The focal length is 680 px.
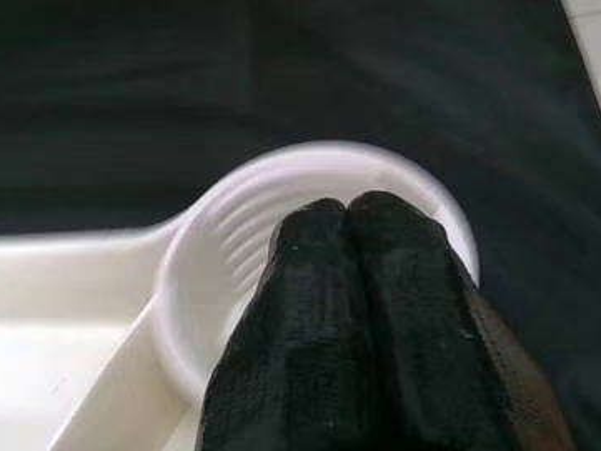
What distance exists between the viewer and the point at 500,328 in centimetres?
6.9

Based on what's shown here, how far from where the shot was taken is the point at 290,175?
0.483 ft

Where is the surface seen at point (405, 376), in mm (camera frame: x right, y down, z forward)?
(9, 13, 60)

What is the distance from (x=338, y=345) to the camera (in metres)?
0.062

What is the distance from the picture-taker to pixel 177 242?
0.141 meters

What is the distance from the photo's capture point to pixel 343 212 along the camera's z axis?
0.299 feet

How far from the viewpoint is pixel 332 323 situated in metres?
0.065

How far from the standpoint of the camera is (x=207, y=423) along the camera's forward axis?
65mm

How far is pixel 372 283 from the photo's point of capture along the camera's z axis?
0.231 ft

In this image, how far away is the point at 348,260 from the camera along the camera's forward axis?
74 mm
